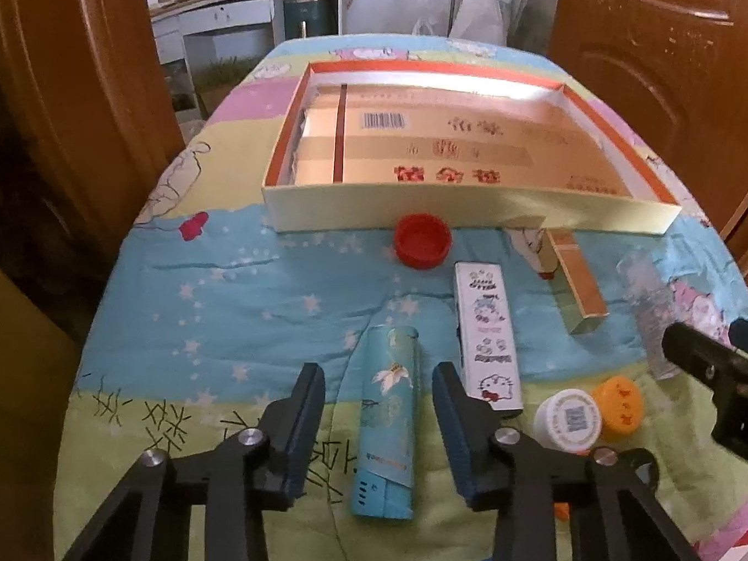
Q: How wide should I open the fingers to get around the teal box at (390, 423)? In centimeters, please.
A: 2.2 cm
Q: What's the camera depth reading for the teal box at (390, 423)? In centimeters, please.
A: 12.0 cm
